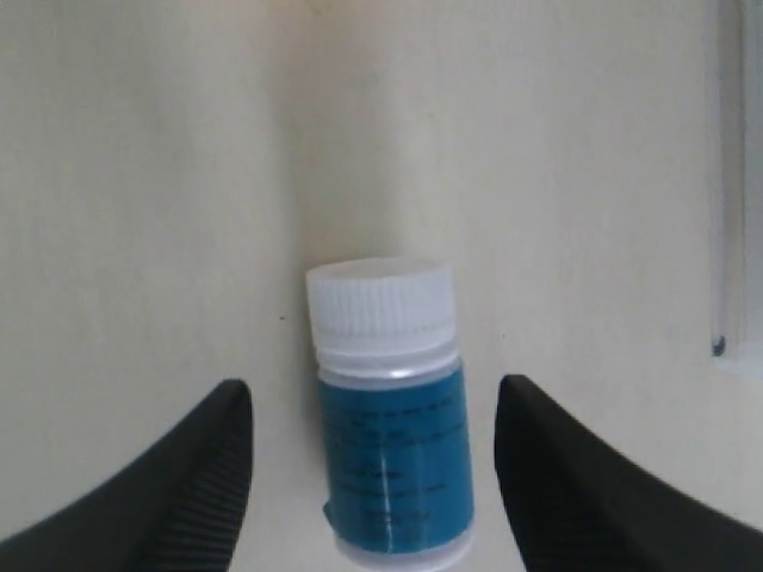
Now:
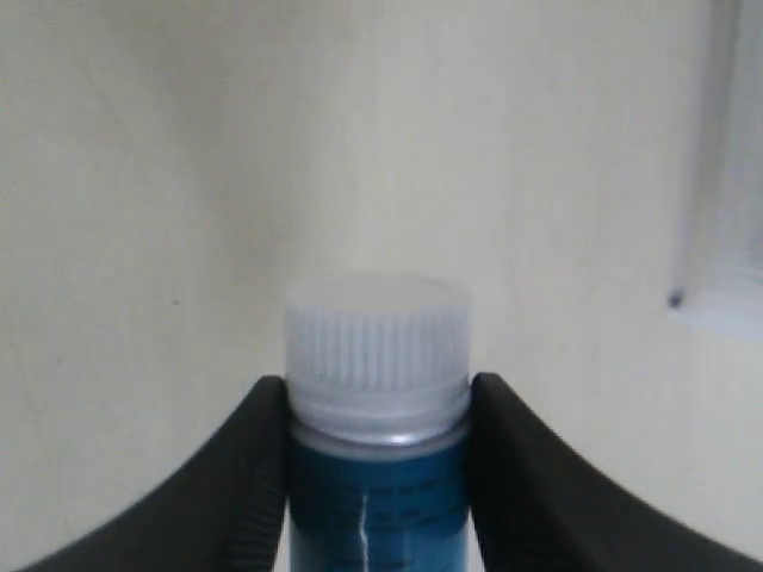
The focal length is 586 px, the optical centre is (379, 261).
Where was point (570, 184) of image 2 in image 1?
[621, 236]
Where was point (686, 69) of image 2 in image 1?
[722, 136]
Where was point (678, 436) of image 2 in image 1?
[730, 491]
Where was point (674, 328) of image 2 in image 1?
[722, 380]
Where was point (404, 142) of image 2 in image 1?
[477, 192]
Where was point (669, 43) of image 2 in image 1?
[706, 113]
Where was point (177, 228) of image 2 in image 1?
[287, 259]
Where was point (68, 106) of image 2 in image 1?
[211, 152]
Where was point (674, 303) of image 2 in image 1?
[721, 355]
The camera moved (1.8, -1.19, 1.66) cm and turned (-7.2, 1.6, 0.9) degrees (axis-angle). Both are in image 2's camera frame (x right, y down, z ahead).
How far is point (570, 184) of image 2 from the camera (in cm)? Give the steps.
In image 1: (621, 236)
Lens distortion: small
With the camera's turn undone = (621, 236) rotated by (7.2, -1.6, -0.9) degrees = (604, 158)
Shift in x = 604 − 570 = 34 px
Pixels from centre = 604 − 379 = 225 px
Depth = (focal length × move right − pixels from centre × move ahead) ÷ shift = (586 × 1.8 − 225 × 1.66) ÷ 34 = (1054.8 − 373.5) ÷ 34 = 681.3 ÷ 34 = 20.0 cm
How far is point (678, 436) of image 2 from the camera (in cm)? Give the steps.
In image 1: (730, 491)
Lens distortion: small
With the camera's turn undone = (730, 491) rotated by (7.2, -1.6, -0.9) degrees = (698, 402)
Shift in y = 402 − 436 = -34 px
Pixels from centre = 402 − 261 = 141 px
Depth = (focal length × move down − pixels from centre × move ahead) ÷ shift = (586 × (-1.19) − 141 × 1.66) ÷ (-34) = (-697.34 − 234.06) ÷ (-34) = -931.4 ÷ (-34) = 27.4 cm
